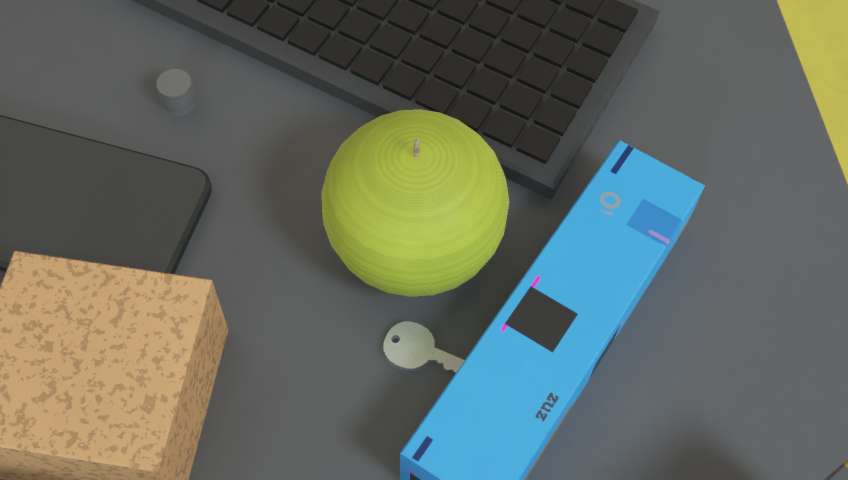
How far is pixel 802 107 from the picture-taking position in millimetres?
563

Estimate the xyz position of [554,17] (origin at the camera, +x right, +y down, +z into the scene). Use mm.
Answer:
(69, -118, 571)

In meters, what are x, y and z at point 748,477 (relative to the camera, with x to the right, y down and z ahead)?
(0.140, 0.103, 0.466)

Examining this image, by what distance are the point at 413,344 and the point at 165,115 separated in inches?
7.13

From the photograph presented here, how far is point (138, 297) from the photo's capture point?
444 millimetres

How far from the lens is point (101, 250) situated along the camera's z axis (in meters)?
0.504

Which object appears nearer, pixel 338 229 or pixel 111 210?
pixel 338 229

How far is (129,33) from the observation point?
0.578 m

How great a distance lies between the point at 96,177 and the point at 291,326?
0.124 metres

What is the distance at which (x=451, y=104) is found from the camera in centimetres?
54.2

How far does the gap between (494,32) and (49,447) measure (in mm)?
300

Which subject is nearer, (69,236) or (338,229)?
(338,229)

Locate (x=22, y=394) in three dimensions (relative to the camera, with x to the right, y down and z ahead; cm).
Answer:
(-15.8, 6.1, 42.3)

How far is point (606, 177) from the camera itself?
0.494 m

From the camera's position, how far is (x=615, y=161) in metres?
0.499

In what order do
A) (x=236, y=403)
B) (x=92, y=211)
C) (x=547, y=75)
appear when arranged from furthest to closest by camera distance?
(x=547, y=75) → (x=92, y=211) → (x=236, y=403)

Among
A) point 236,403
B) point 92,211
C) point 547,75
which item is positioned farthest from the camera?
point 547,75

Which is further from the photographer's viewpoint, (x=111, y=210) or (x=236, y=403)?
(x=111, y=210)

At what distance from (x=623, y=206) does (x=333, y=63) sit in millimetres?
169

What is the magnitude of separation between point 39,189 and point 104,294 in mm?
103

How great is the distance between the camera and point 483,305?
50.3 centimetres

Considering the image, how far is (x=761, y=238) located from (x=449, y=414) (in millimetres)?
191

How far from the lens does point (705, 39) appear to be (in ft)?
1.917
